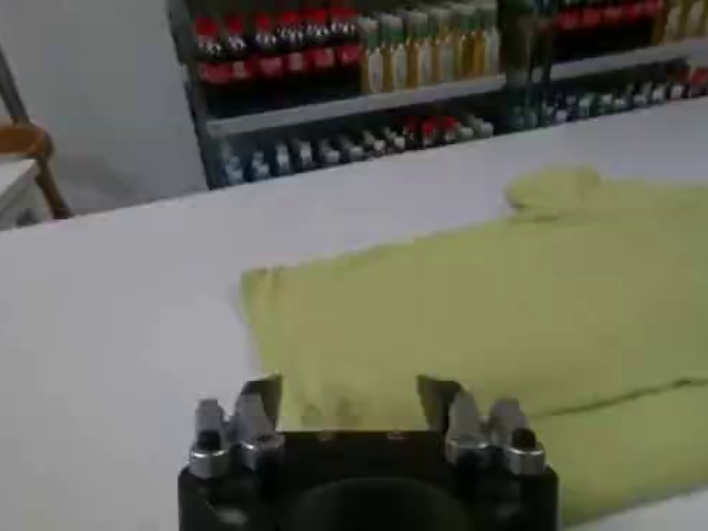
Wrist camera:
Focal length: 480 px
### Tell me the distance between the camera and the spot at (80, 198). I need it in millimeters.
1809

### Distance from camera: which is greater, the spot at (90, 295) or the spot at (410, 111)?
spot at (410, 111)

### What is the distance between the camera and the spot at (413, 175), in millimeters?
625

